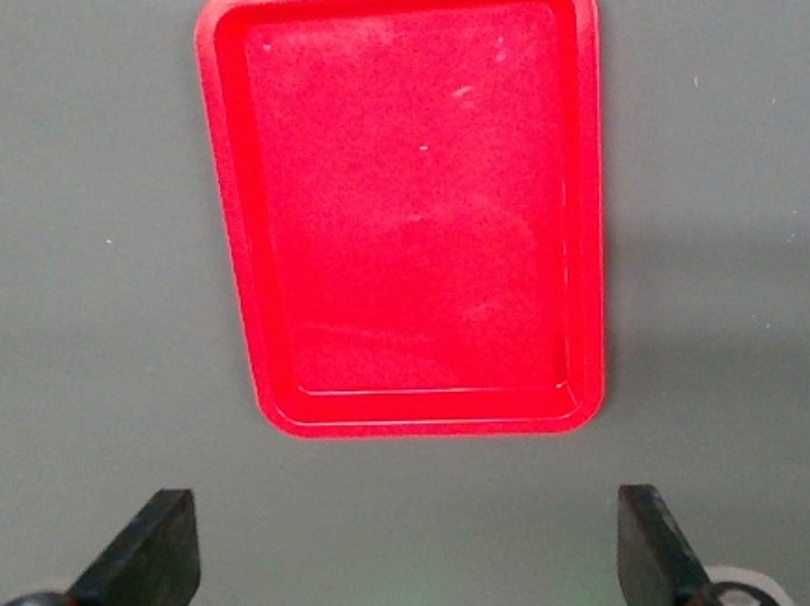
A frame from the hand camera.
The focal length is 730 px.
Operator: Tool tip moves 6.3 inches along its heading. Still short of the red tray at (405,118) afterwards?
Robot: Yes.
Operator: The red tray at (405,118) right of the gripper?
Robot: No.
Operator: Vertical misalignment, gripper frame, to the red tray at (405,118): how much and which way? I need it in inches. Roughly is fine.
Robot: up by 5
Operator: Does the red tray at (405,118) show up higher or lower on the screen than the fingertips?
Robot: Higher.
